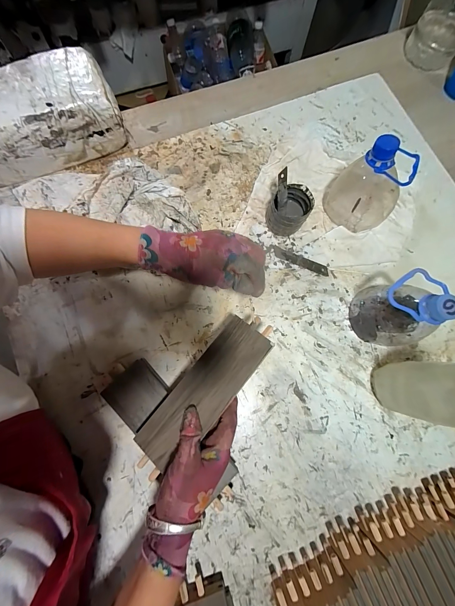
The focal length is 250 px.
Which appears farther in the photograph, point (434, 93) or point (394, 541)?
point (434, 93)

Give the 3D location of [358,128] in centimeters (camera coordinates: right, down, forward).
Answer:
(25.9, -34.5, 49.9)

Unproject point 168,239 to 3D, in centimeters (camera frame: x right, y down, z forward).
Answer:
(-6.4, -6.9, 27.7)

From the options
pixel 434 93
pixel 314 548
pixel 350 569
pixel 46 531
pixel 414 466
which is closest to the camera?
pixel 46 531

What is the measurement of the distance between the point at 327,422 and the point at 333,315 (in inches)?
6.51

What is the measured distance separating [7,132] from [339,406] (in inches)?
25.41

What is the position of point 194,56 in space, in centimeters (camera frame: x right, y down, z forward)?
(-13.2, -98.8, 100.9)

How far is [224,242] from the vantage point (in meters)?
0.277

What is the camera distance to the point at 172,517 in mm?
247

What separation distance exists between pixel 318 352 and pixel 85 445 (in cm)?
36.9

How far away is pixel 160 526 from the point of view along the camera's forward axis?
0.247 metres

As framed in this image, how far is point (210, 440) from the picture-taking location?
0.294m

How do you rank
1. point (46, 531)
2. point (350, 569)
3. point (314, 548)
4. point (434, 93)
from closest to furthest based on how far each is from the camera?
point (46, 531) < point (350, 569) < point (314, 548) < point (434, 93)

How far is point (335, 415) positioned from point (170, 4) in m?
1.633

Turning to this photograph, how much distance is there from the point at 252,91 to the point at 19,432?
2.193ft

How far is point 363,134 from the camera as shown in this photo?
0.494 meters

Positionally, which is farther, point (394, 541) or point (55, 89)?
point (55, 89)

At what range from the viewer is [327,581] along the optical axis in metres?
0.304

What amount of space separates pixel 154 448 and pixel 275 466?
0.586 ft

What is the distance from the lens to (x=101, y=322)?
1.307 ft

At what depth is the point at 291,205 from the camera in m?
0.445

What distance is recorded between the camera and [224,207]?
1.487 ft

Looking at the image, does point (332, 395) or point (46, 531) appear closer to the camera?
point (46, 531)
